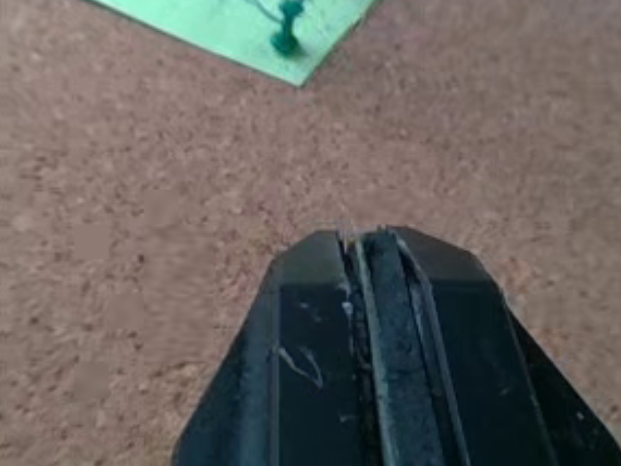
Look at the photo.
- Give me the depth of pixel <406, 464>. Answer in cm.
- I'd estimate 6.2 cm.
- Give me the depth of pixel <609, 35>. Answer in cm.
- I'd estimate 23.6 cm.
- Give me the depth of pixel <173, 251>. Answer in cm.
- I'd estimate 17.2 cm.
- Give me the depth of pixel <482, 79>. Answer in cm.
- I'd estimate 21.8 cm.
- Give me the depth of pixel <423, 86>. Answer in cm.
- I'd estimate 21.4 cm.
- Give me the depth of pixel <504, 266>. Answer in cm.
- I'd estimate 17.8 cm.
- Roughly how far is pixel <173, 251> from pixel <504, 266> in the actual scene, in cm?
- Roughly 6.8 cm.
